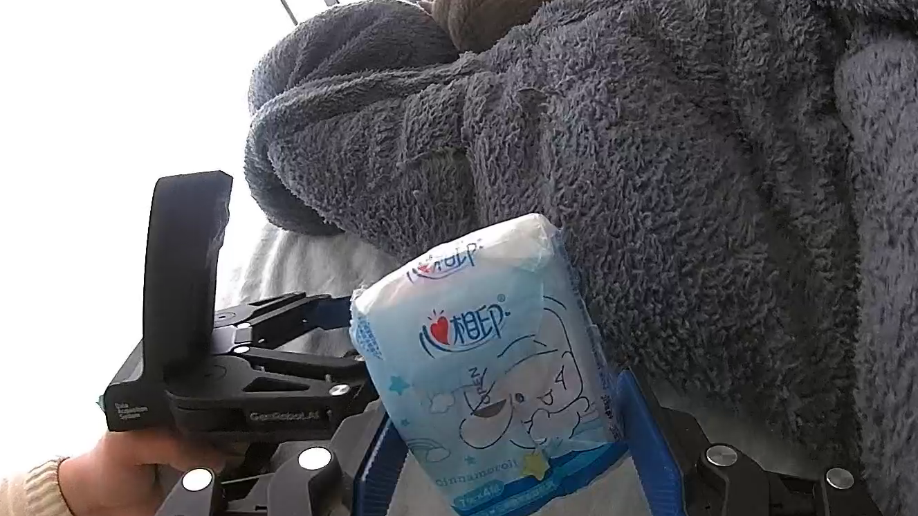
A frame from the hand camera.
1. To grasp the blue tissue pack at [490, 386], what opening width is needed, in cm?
About 5.3 centimetres, judging by the image.
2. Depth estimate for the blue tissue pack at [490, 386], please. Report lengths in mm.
Close to 96 millimetres.
